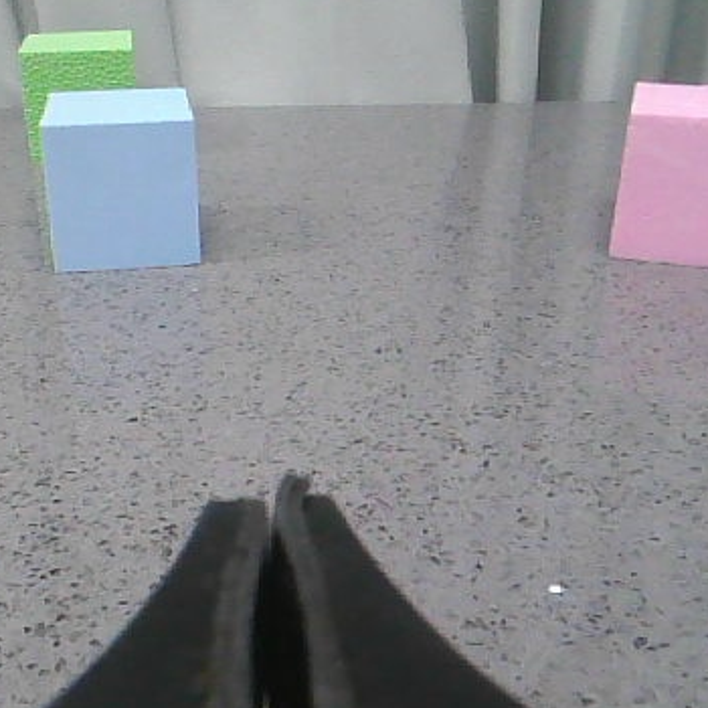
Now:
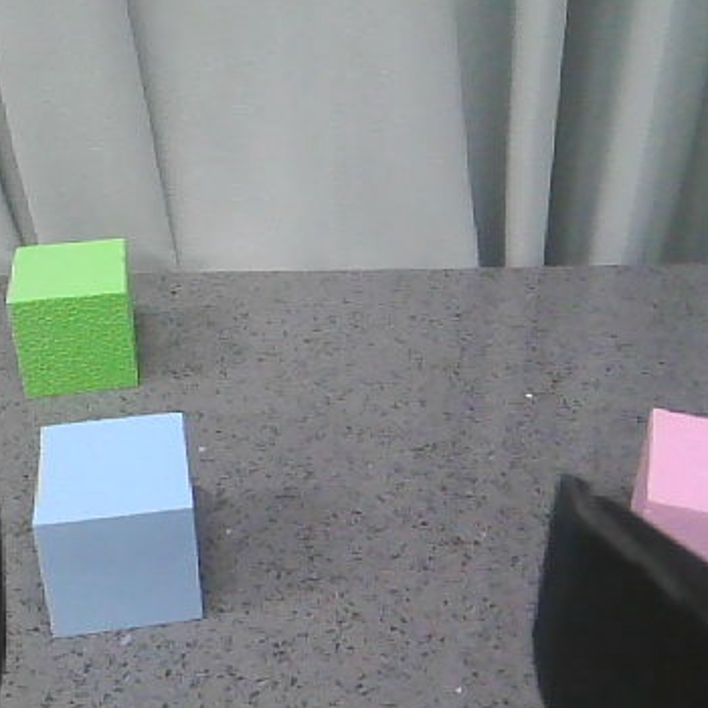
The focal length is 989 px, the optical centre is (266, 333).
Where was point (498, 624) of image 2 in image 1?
[489, 264]
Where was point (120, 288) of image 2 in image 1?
[126, 48]
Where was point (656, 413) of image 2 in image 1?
[639, 84]
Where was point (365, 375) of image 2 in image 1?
[361, 152]
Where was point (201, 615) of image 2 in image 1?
[199, 261]
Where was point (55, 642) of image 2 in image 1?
[57, 275]
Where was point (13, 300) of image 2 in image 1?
[24, 51]
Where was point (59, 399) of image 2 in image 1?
hidden
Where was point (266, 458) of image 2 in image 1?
[264, 191]
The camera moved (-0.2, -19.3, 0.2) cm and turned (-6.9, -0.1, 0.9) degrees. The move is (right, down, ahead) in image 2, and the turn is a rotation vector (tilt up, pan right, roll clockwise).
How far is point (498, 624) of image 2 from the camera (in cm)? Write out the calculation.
In image 1: (489, 264)
Lens distortion: small
Without the rotation = (489, 264) rotated by (6.9, 0.1, -0.9) degrees = (492, 139)
Disparity in y = 139 - 624 = -485 px
Pixels from centre = 139 - 333 = -194 px
Depth = (focal length * move down - pixels from centre * move ahead) / disparity = (989 * (-19.3) - (-194) * 0.2) / (-485) = (-19087.7 - (-38.8)) / (-485) = -19048.9 / (-485) = 39.3 cm
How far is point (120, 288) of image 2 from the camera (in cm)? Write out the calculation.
In image 1: (126, 48)
Lens distortion: small
Without the rotation = (126, 48) rotated by (6.9, 0.1, -0.9) degrees = (116, -84)
Disparity in y = -84 - 288 = -372 px
Pixels from centre = -84 - 333 = -417 px
Depth = (focal length * move down - pixels from centre * move ahead) / disparity = (989 * (-19.3) - (-417) * 0.2) / (-372) = (-19087.7 - (-83.4)) / (-372) = -19004.3 / (-372) = 51.1 cm
